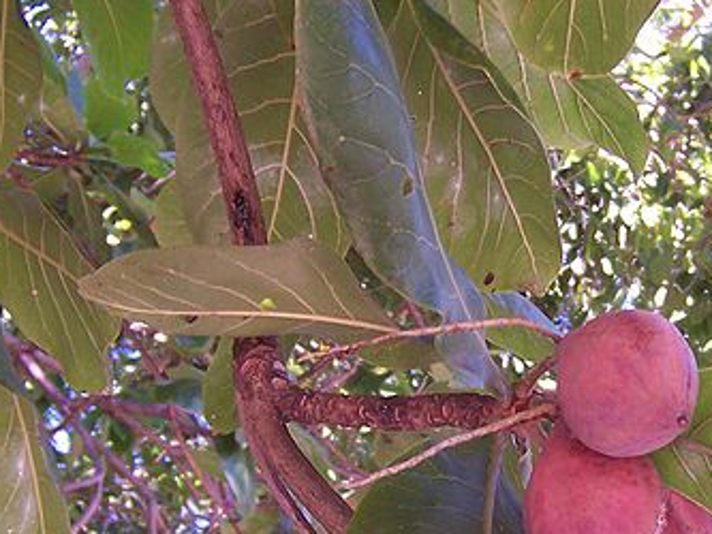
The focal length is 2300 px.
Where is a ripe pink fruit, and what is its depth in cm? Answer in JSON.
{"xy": [593, 520], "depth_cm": 66.8}
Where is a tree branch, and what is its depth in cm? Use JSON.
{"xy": [238, 199], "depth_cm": 70.9}
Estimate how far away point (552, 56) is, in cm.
81.5
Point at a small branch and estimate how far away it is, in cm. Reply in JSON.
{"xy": [390, 409], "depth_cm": 67.0}
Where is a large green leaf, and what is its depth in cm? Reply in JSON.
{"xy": [373, 139], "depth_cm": 70.9}
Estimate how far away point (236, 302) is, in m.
0.69
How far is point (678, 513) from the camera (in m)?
0.73
